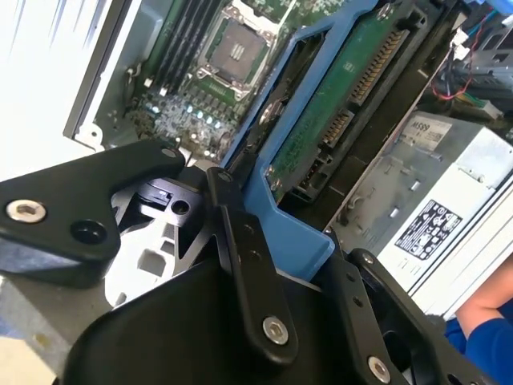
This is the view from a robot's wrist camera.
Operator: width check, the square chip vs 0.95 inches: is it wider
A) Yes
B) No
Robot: A
